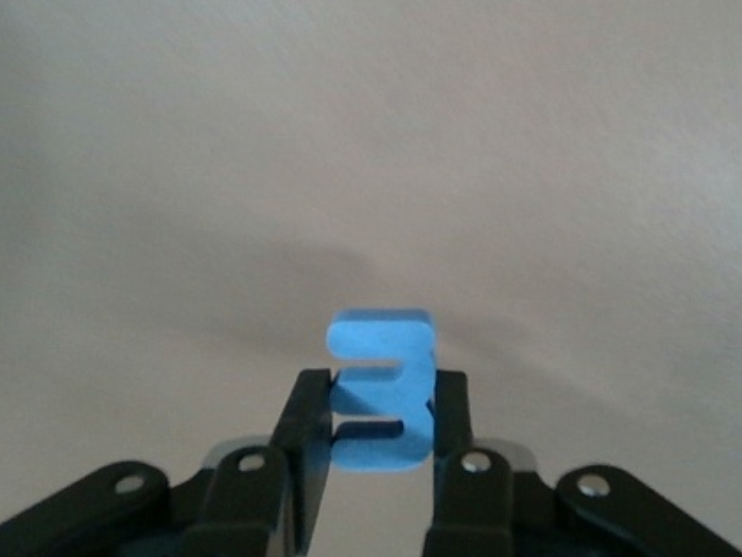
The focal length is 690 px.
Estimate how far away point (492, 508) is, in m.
0.104
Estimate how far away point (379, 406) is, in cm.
15.1
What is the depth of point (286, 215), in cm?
20.5
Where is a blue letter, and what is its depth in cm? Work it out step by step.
Pixel: (379, 388)
Edges: (381, 311), (381, 471)
Span in pixels = 471 - 311 = 160 px
Physical span ≈ 3.6 cm
Distance from the camera = focal length × physical span / span in pixels = 690 × 3.6 / 160 = 15.5 cm
